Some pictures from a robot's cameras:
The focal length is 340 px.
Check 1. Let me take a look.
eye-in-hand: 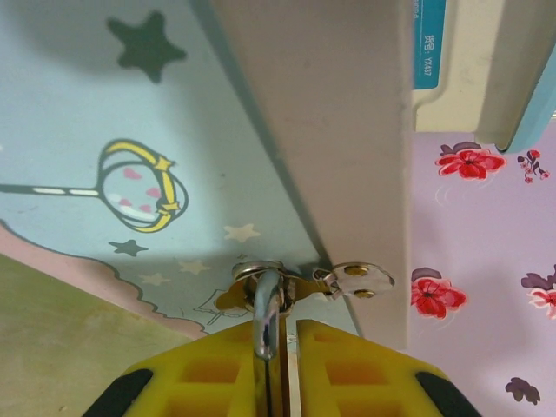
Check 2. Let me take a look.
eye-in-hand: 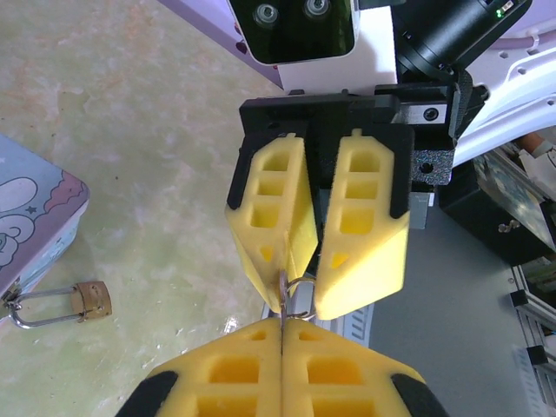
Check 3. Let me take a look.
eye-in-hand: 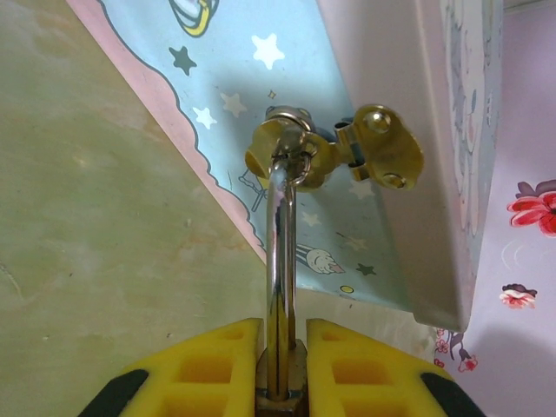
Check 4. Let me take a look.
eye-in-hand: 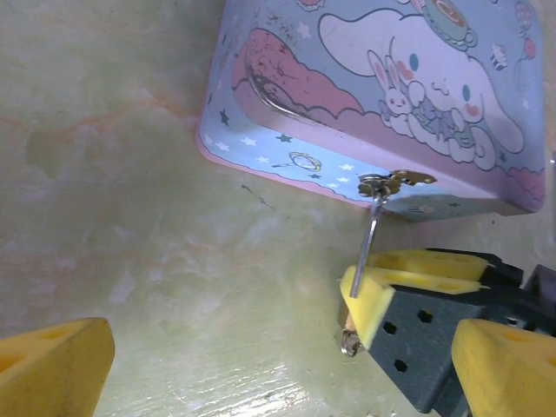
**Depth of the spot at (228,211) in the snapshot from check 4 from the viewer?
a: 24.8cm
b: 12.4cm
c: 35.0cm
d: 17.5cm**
d

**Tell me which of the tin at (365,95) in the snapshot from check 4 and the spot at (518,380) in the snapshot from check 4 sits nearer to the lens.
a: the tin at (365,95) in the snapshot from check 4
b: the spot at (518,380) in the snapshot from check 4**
b

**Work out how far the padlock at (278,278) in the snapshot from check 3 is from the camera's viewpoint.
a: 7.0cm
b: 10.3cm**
a

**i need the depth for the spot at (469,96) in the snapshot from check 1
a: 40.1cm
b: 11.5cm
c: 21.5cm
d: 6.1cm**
c

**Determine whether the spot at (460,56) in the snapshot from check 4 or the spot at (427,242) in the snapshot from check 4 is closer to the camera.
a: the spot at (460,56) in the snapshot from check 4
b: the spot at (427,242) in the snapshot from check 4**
a

